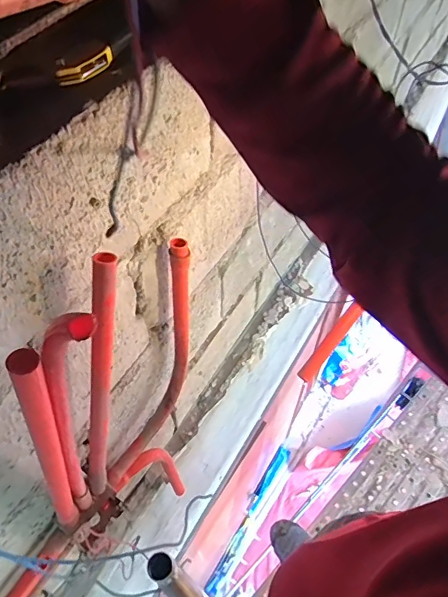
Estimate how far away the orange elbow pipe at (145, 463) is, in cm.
94.5
